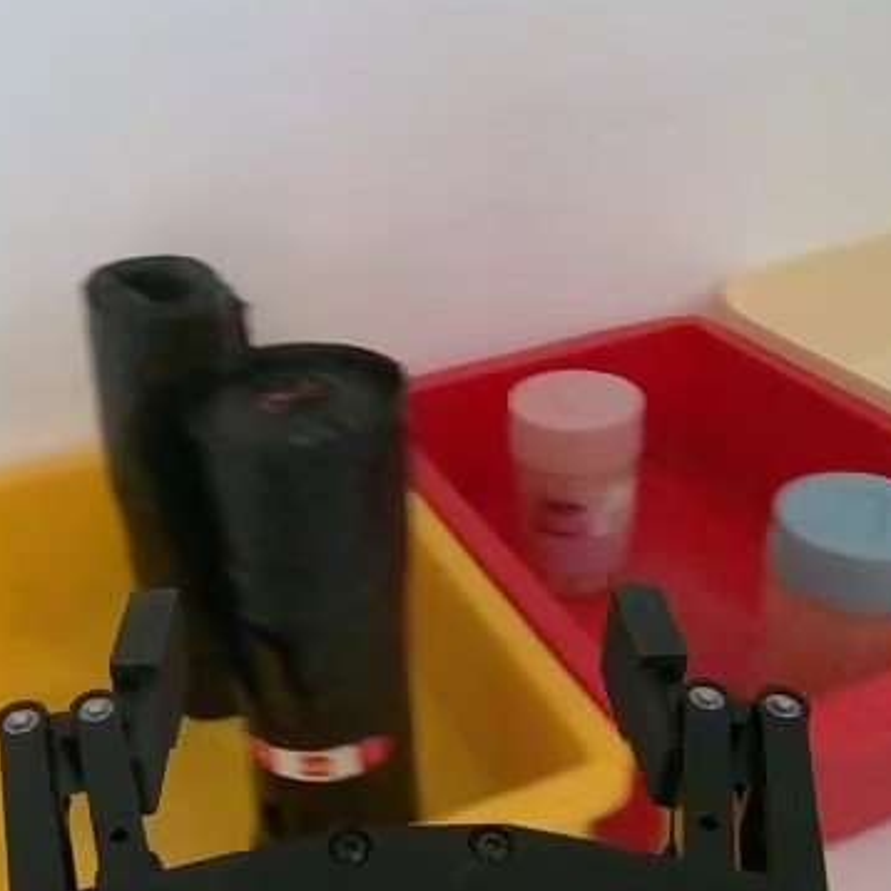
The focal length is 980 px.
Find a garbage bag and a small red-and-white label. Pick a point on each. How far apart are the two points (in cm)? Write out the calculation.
Garbage bag: at (302, 558), depth ~ 21.2 cm
Small red-and-white label: at (319, 755), depth ~ 24.4 cm
Difference in the image plane ~ 5.0 cm
Depth difference = 24.4 - 21.2 = 3.2 cm
Straight-line distance = sqrt(difference in the image plane**2 + depth difference**2) = sqrt(5.0**2 + 3.2**2) = 5.9 cm
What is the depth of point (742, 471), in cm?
46.2
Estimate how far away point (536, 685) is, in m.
0.273
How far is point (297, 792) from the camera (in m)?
0.252
